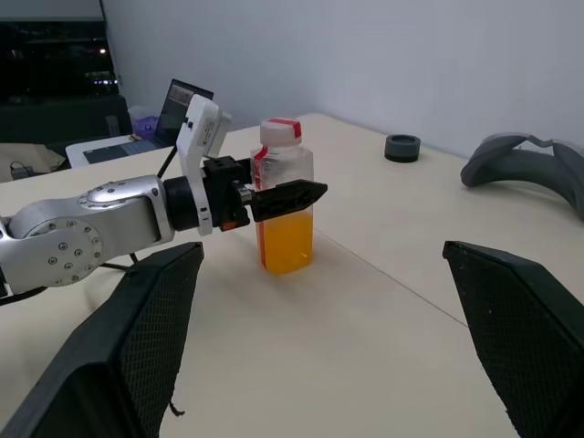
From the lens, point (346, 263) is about 393 mm away.
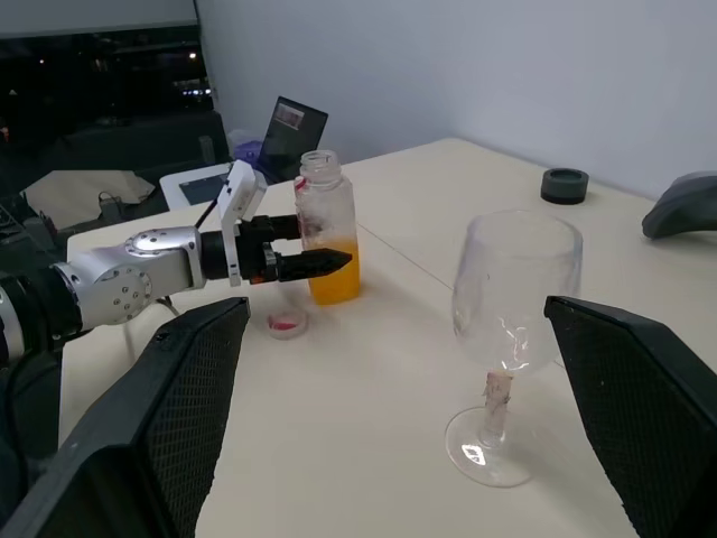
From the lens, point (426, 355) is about 389 mm away.
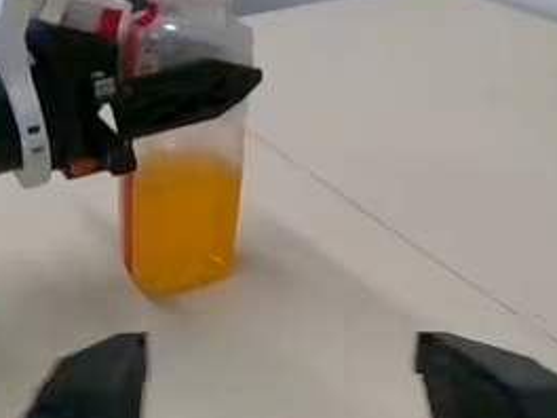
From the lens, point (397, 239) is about 454 mm away.
